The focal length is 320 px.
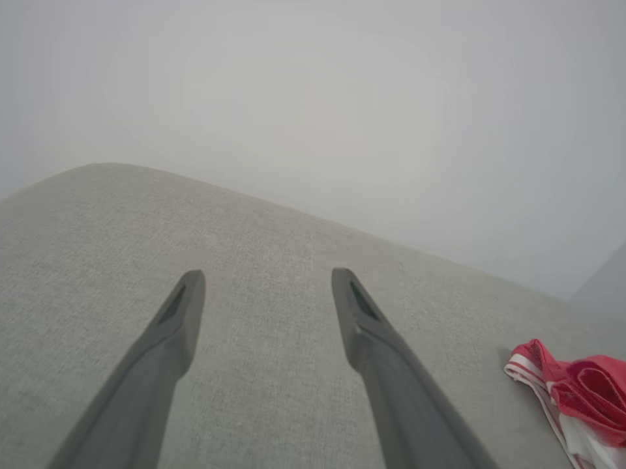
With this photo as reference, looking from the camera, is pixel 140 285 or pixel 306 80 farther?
pixel 306 80

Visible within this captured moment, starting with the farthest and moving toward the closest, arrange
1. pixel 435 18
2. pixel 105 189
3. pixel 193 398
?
1. pixel 435 18
2. pixel 105 189
3. pixel 193 398

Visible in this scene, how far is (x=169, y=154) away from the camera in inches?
24.76

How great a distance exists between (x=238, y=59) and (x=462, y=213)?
20.26 inches

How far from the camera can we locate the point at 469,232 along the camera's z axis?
0.696 metres

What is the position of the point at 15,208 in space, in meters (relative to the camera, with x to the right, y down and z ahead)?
(-0.300, -0.027, 0.284)

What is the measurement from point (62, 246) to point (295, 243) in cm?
22.6

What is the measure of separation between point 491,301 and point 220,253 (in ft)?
1.045

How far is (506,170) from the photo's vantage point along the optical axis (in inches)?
25.02

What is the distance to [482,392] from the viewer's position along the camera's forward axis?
0.261 metres

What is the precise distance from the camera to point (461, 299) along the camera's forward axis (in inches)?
14.75

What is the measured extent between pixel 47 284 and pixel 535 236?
0.810m

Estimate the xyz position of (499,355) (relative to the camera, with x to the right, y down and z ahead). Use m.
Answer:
(0.170, 0.111, 0.306)

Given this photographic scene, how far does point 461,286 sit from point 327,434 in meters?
0.281

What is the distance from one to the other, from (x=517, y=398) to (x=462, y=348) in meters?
0.053

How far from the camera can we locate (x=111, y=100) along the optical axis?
58.1 cm

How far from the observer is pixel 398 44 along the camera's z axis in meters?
0.540

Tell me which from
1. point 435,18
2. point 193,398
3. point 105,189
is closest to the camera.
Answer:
point 193,398

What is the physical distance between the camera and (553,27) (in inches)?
20.67

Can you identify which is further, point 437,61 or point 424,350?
point 437,61

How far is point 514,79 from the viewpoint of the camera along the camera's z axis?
0.562m

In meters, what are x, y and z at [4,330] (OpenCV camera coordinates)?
(-0.197, 0.062, 0.174)
